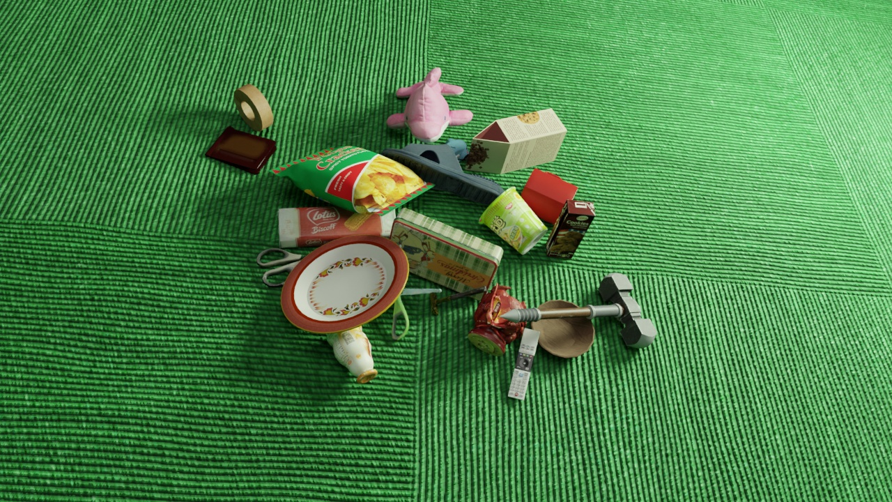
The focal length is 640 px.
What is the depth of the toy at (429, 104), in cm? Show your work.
Edges: (391, 128), (460, 86)
Actual span ≈ 17.1 cm
Span in pixels = √((460 − 391)² + (128 − 86)²) = 81 px
Distance from the camera = focal length × actual span ÷ span in pixels = 640 × 17.1 ÷ 81 = 135.1 cm
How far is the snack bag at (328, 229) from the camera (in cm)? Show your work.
Edges: (278, 228), (393, 222)
Actual span ≈ 21.9 cm
Span in pixels = √((393 − 278)² + (228 − 222)²) = 115 px
Distance from the camera = focal length × actual span ÷ span in pixels = 640 × 21.9 ÷ 115 = 121.9 cm
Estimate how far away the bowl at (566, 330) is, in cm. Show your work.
Edges: (532, 328), (594, 328)
Actual span ≈ 11.3 cm
Span in pixels = 594 − 532 = 62 px
Distance from the camera = focal length × actual span ÷ span in pixels = 640 × 11.3 ÷ 62 = 116.6 cm
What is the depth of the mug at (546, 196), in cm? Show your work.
Edges: (530, 174), (573, 198)
Actual span ≈ 10.1 cm
Span in pixels = √((573 − 530)² + (198 − 174)²) = 49 px
Distance from the camera = focal length × actual span ÷ span in pixels = 640 × 10.1 ÷ 49 = 131.9 cm
